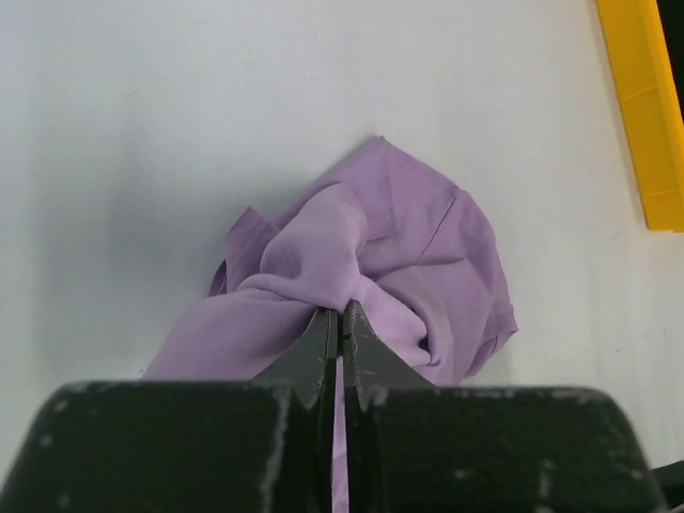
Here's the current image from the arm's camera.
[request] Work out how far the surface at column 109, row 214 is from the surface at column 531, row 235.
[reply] 38.4 cm
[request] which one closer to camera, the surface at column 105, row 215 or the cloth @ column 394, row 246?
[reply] the surface at column 105, row 215
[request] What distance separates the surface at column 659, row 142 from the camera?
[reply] 49.4 cm
